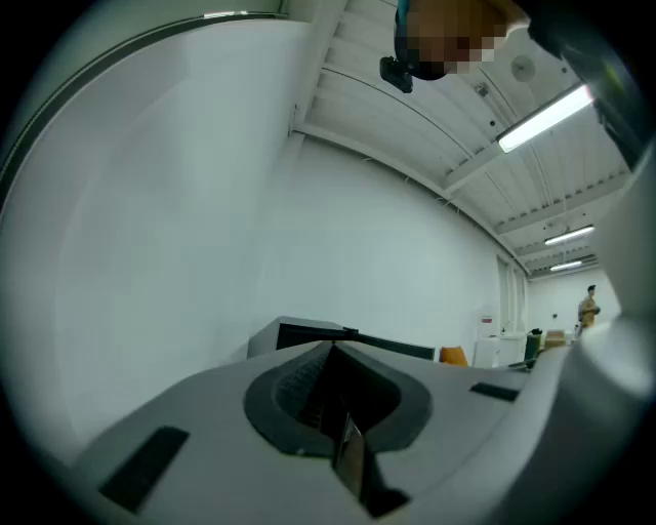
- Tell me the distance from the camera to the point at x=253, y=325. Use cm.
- 92 cm
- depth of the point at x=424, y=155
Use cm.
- 141 cm
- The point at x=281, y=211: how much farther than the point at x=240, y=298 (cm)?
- 26 cm
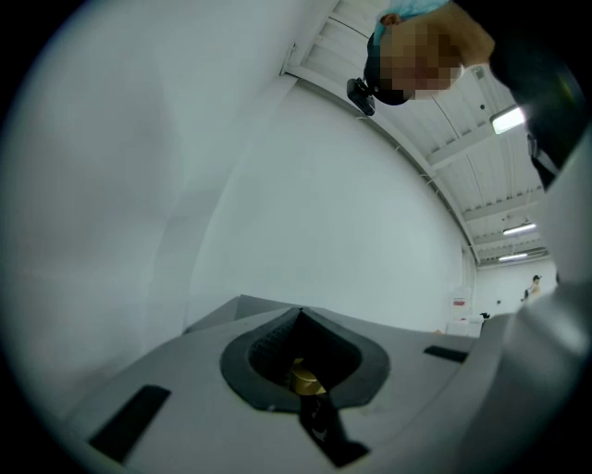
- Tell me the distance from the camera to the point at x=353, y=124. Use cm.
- 100 cm
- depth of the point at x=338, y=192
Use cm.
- 75 cm
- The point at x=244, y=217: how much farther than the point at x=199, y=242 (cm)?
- 12 cm
